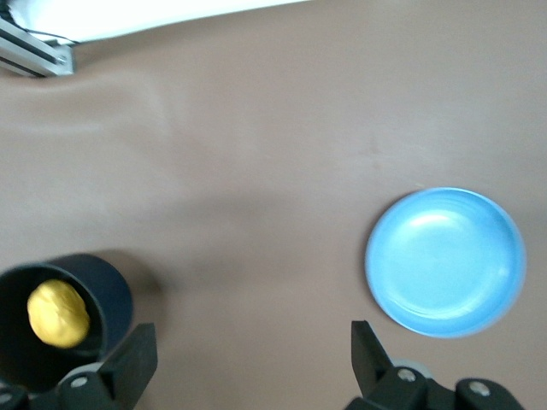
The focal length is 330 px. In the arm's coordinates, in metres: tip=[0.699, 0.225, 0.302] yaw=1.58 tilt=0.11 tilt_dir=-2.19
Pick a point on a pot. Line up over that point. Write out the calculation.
Pot: at (111, 298)
Spot straight below the gripper: (284, 237)
Offset right in the image ≈ -0.224 m
Offset up in the image ≈ -0.071 m
Image right, in the arm's axes = (cos(yaw), sin(yaw)) = (cos(1.58), sin(1.58)) = (-0.009, 1.000)
Image up, in the arm's axes = (-sin(yaw), cos(yaw)) = (-1.000, -0.009)
Move = offset right × image right + offset up × image up = -0.224 × (-0.009, 1.000) + (-0.071) × (-1.000, -0.009) = (0.073, -0.223) m
Goal = tip + move = (0.699, 0.225) + (0.073, -0.223) = (0.772, 0.002) m
Distance to move = √(0.073² + (-0.223)²) = 0.235 m
Lined up before the move (within 0.02 m)? 0.235 ≥ 0.02, so no
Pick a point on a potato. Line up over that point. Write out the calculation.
Potato: at (58, 314)
Spot straight below the gripper: (284, 237)
Offset right in the image ≈ -0.301 m
Offset up in the image ≈ -0.095 m
Image right, in the arm's axes = (cos(yaw), sin(yaw)) = (cos(1.58), sin(1.58)) = (-0.009, 1.000)
Image up, in the arm's axes = (-sin(yaw), cos(yaw)) = (-1.000, -0.009)
Move = offset right × image right + offset up × image up = -0.301 × (-0.009, 1.000) + (-0.095) × (-1.000, -0.009) = (0.098, -0.300) m
Goal = tip + move = (0.699, 0.225) + (0.098, -0.300) = (0.797, -0.075) m
Distance to move = √(0.098² + (-0.300)²) = 0.316 m
Lined up before the move (within 0.02 m)? 0.316 ≥ 0.02, so no
